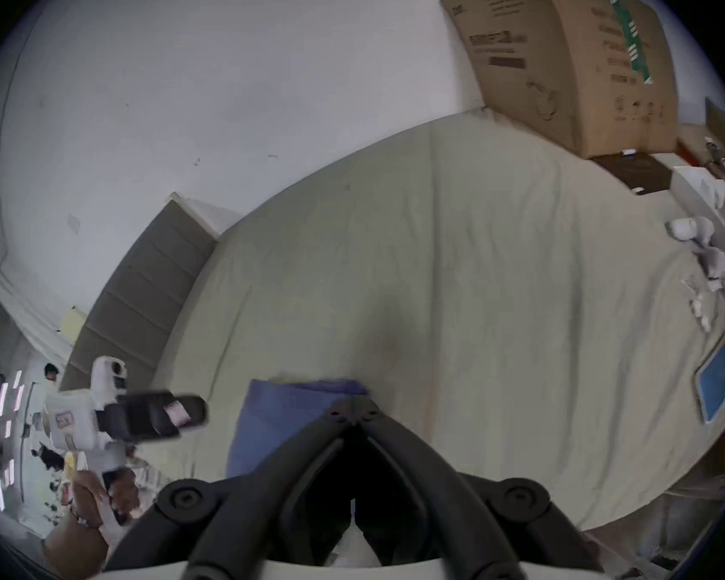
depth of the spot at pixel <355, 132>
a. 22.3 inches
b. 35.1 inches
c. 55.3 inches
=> b
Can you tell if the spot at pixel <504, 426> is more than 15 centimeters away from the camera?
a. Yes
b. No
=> a
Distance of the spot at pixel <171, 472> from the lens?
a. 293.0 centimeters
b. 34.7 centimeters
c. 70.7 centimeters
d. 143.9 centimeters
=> b
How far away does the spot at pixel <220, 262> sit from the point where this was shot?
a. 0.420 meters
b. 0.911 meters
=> b
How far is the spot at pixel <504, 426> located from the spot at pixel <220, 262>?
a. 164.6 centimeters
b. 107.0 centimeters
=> b
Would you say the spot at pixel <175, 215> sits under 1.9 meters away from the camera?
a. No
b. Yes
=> b
